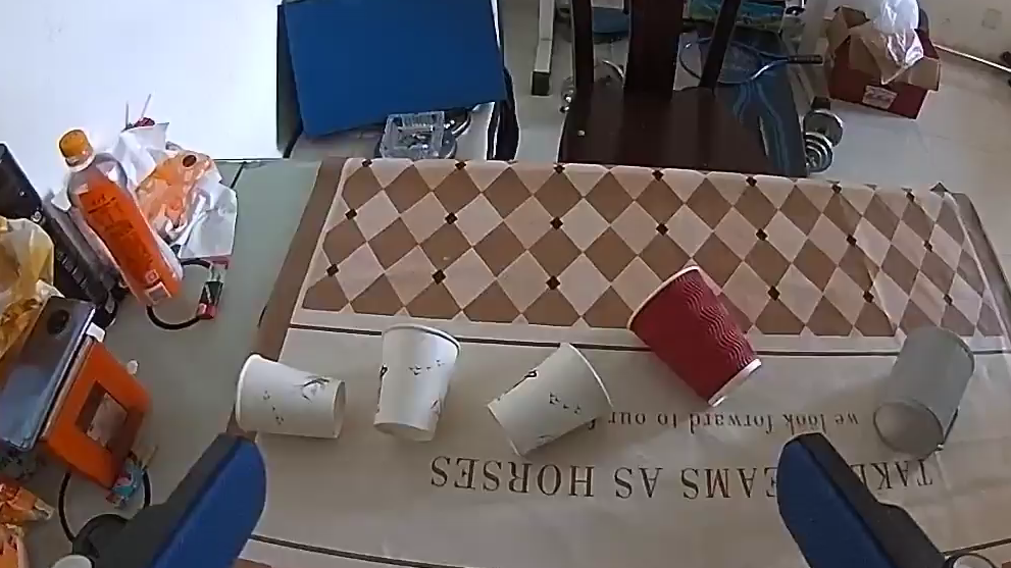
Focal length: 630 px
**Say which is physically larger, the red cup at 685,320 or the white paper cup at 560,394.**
The red cup.

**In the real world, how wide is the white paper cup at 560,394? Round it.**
About 6cm.

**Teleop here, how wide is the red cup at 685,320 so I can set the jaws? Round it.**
About 8cm.

